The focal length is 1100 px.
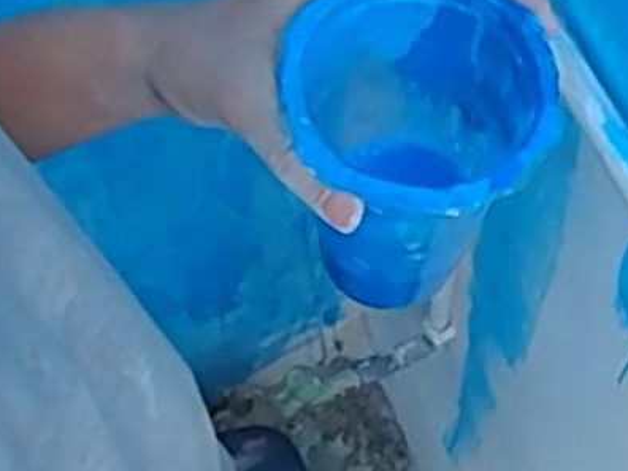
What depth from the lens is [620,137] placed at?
1.982 feet

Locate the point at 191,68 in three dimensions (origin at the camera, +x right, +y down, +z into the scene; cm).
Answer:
(-4.3, -5.9, 38.9)

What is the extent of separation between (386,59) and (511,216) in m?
0.48

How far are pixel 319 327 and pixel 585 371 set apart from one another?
981 millimetres

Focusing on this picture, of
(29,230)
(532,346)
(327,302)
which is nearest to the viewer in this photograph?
(29,230)

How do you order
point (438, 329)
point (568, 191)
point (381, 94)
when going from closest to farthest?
point (381, 94), point (568, 191), point (438, 329)

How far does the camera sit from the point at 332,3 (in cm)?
38.1

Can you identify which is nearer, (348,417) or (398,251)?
(398,251)

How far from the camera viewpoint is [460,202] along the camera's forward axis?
0.35 metres

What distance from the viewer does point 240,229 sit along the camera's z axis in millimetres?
1364

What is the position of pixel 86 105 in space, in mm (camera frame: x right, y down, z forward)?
(-90, -52, 439)

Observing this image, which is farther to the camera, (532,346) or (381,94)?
(532,346)

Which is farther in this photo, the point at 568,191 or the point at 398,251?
the point at 568,191

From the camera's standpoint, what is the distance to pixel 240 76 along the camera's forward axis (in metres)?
0.38

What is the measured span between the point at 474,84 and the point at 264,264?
1.06 m

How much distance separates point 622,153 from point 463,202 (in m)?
0.28

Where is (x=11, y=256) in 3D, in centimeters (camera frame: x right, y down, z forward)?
(-8.6, 0.6, 31.4)

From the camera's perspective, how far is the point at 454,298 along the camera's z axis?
1.19 metres

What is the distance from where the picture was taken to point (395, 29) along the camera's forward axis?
40.2 centimetres

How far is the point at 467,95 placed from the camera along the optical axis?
1.402 feet

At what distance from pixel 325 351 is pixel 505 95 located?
1.51 metres

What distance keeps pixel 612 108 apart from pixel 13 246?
0.40 meters

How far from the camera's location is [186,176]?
1.27 meters
